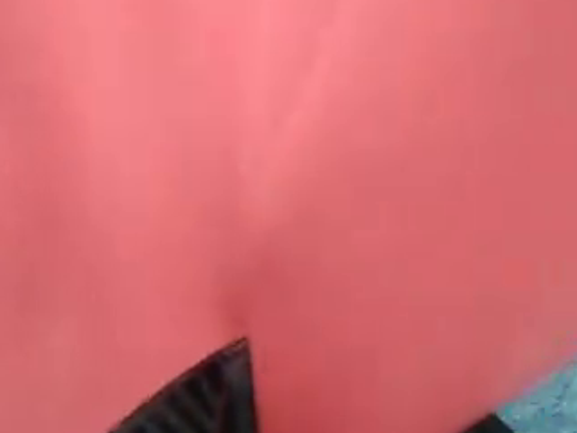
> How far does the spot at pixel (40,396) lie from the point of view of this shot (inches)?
6.5 in
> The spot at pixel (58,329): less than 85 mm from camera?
no
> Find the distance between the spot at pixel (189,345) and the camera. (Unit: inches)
6.3 in
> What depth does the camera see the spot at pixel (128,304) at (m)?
0.161 m
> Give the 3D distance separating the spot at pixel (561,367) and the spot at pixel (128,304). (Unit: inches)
3.5 in
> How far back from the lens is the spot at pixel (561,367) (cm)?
16.1 cm
